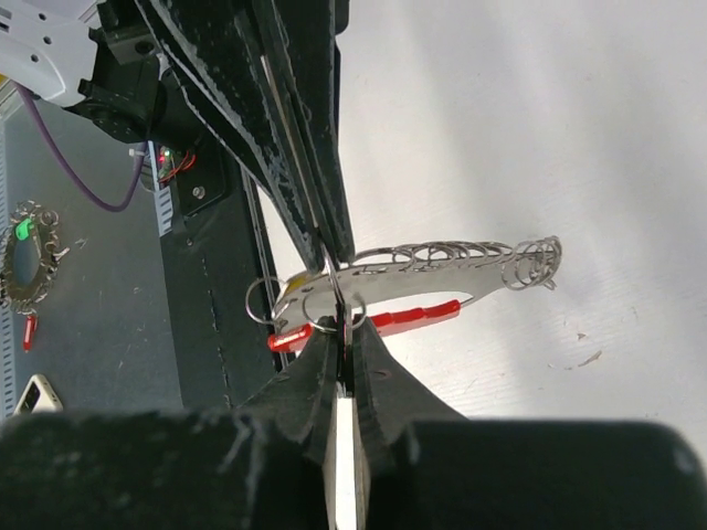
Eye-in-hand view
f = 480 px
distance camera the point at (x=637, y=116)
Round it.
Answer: About 13 in
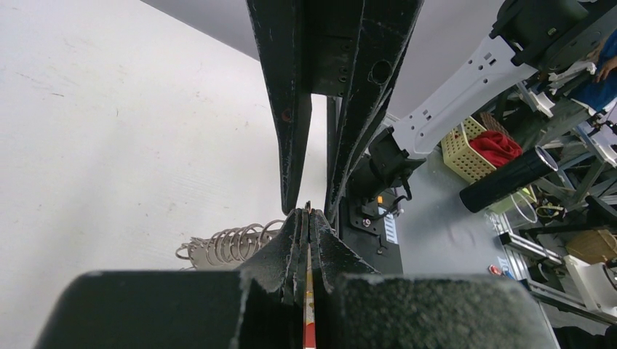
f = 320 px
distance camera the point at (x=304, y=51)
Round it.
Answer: About 5 in
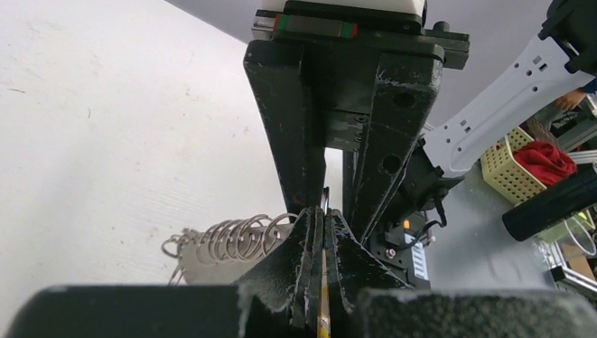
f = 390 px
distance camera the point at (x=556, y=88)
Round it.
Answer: About 15 in
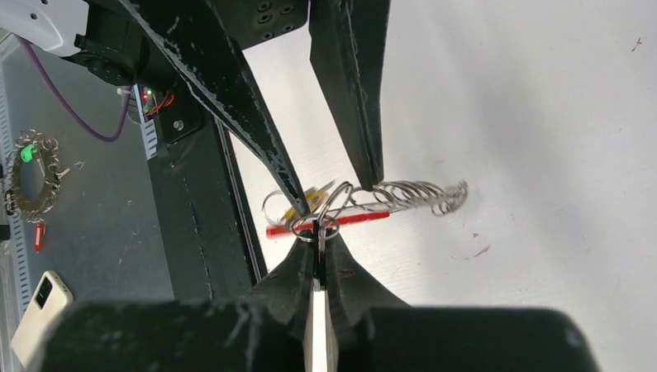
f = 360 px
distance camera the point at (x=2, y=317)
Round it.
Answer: About 26 in
